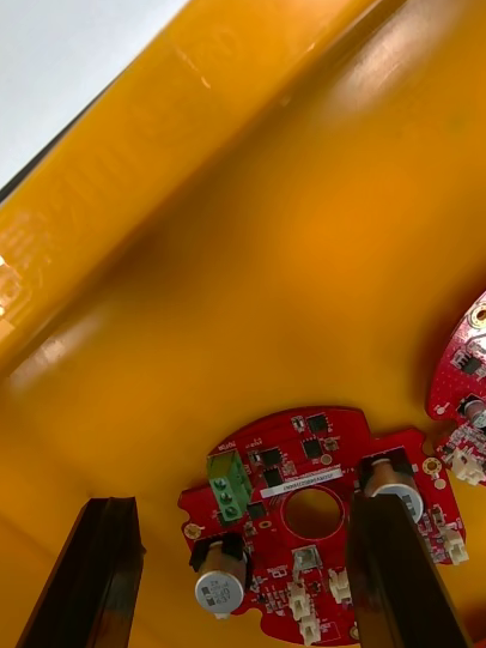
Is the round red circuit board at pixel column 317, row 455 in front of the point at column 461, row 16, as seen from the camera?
no

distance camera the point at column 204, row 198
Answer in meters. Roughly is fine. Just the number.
0.13

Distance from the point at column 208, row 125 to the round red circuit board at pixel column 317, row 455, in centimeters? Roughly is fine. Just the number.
12

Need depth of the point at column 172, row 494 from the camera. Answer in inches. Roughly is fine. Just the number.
7

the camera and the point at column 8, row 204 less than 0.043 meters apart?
no

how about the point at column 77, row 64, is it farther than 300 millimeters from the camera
no

